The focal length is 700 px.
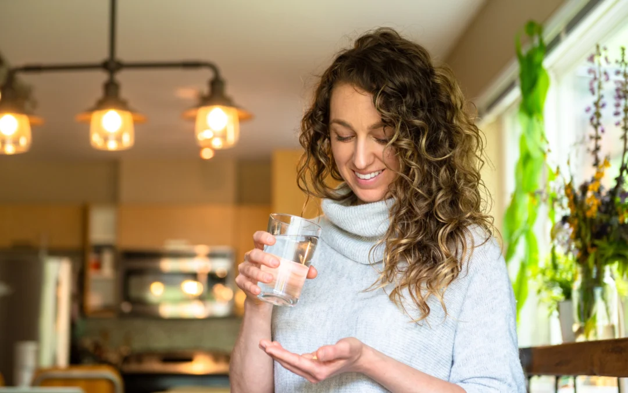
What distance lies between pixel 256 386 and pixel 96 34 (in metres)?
2.74

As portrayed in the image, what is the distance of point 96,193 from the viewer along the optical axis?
661 centimetres

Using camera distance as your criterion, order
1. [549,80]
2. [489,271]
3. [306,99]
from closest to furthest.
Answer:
[489,271], [306,99], [549,80]

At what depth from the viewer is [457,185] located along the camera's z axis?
1.20 meters

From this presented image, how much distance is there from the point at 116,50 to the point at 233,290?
2930 mm

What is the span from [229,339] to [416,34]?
383cm

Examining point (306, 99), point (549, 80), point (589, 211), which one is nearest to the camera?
point (306, 99)

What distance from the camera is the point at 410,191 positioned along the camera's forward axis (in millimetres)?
1178

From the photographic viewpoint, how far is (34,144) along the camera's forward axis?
5.95m

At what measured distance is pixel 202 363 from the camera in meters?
5.44

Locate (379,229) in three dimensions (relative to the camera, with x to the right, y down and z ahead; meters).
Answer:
(0.11, 0.06, 1.22)

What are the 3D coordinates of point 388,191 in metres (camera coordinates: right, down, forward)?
(0.13, -0.01, 1.22)

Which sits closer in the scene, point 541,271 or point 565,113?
point 541,271

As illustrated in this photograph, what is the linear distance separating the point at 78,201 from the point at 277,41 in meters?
3.72

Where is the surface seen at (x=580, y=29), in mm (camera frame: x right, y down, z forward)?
(880, -552, 2318)

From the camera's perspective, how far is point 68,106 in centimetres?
488

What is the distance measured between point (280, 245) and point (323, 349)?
0.22 metres

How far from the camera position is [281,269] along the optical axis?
1065mm

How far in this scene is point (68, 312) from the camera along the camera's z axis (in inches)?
182

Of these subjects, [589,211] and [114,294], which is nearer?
[589,211]

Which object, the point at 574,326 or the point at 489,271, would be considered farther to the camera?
the point at 574,326

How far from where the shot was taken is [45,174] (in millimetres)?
6637

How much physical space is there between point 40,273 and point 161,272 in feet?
6.05
